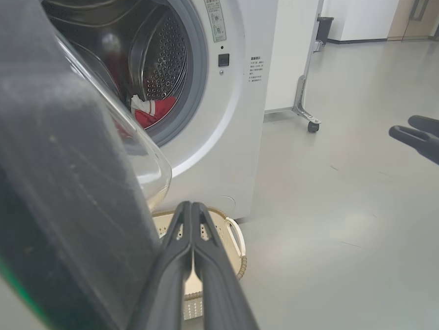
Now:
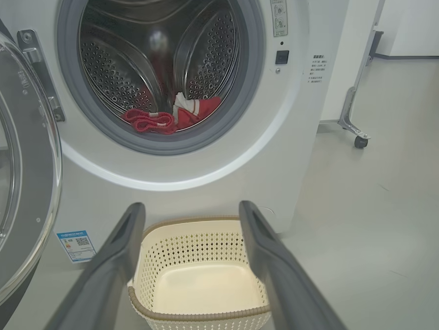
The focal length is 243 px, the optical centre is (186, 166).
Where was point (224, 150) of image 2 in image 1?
[181, 148]
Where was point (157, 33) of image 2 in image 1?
[109, 35]
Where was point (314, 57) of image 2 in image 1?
[251, 59]
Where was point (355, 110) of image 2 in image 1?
[307, 97]
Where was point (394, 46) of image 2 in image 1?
[344, 31]
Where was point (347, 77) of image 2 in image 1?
[298, 66]
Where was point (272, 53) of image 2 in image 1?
[214, 56]
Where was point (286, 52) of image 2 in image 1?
[227, 55]
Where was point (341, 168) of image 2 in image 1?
[296, 152]
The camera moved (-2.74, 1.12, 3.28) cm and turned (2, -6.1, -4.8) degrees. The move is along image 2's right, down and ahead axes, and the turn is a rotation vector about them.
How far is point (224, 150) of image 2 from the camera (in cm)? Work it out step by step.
In image 1: (181, 148)
Lens distortion: small
Corrected for the turn = (181, 148) rotated by (-2, 6.1, 4.8) degrees = (208, 157)
Parallax in x = 208 - 224 = -16 px
Pixels from centre = 208 - 186 = 22 px
Depth = (focal length * move right - pixels from centre * move ahead) / parallax = (243 * (-2.74) - 22 * 3.28) / (-16) = (-665.82 - 72.16) / (-16) = -737.98 / (-16) = 46.1 cm
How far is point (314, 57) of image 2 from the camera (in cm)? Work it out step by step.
In image 1: (251, 59)
Lens distortion: small
Corrected for the turn = (251, 59) rotated by (-2, 6.1, 4.8) degrees = (287, 72)
Parallax in x = 287 - 314 = -27 px
Pixels from centre = 287 - 186 = 101 px
Depth = (focal length * move right - pixels from centre * move ahead) / parallax = (243 * (-2.74) - 101 * 3.28) / (-27) = (-665.82 - 331.28) / (-27) = -997.1 / (-27) = 36.9 cm
